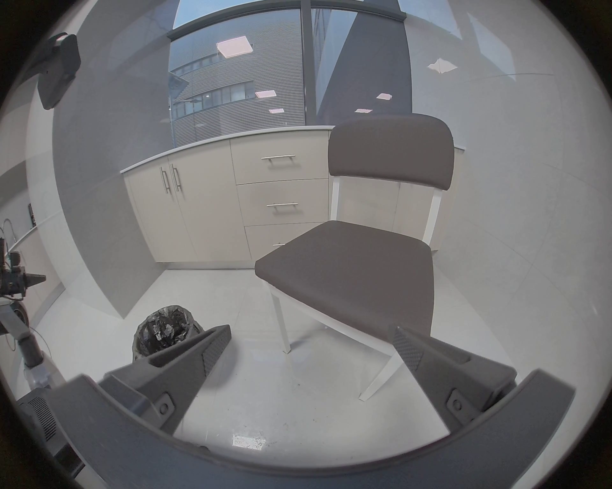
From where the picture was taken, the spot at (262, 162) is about 69 cm away.
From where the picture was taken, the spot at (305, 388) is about 46 cm away.
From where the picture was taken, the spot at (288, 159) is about 69 cm away.
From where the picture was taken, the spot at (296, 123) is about 108 cm away.
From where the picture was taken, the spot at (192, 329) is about 40 cm away.
